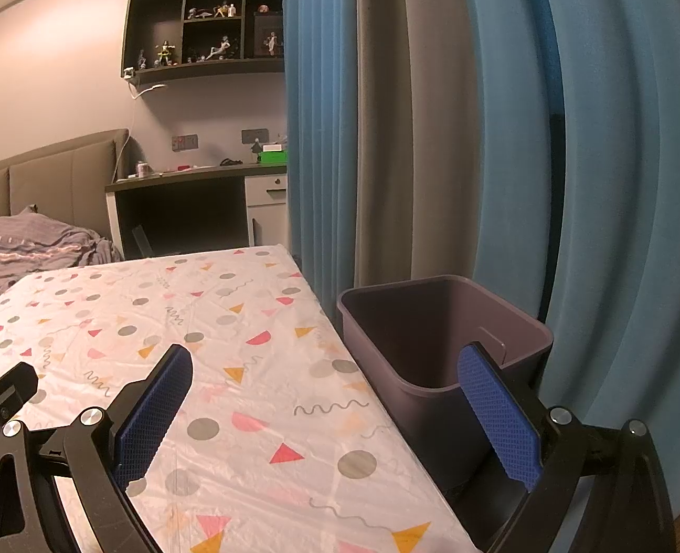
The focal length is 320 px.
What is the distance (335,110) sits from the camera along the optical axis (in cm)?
71.2

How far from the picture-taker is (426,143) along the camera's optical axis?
18.96 inches

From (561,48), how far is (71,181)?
217.1 cm

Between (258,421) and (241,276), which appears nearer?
(258,421)

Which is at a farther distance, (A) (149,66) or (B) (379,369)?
(A) (149,66)

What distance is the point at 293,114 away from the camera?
123.0 cm

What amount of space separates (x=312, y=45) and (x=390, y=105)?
0.598 m

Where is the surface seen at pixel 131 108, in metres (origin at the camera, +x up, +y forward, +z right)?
(1.060, 1.546, -1.318)

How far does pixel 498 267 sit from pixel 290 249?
1.230 m

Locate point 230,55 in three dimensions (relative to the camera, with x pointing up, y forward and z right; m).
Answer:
(1.285, 1.496, -0.628)

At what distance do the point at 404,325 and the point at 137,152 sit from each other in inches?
79.15

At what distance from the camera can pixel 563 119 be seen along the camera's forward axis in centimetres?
29.8

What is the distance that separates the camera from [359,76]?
55.0cm

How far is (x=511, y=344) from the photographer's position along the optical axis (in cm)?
42.1

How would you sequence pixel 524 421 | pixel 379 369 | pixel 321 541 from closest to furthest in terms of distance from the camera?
pixel 524 421 → pixel 321 541 → pixel 379 369

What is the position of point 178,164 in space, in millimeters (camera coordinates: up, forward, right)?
(712, 1807, -1035)

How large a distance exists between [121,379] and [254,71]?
1.998 m

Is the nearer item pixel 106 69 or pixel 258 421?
pixel 258 421

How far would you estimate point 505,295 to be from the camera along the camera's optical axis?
1.440 feet

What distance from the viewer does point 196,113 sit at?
172.6 cm

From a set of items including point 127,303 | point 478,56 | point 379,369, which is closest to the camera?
point 379,369

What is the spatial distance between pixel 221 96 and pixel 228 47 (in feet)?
1.146

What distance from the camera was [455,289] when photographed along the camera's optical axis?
0.524 meters
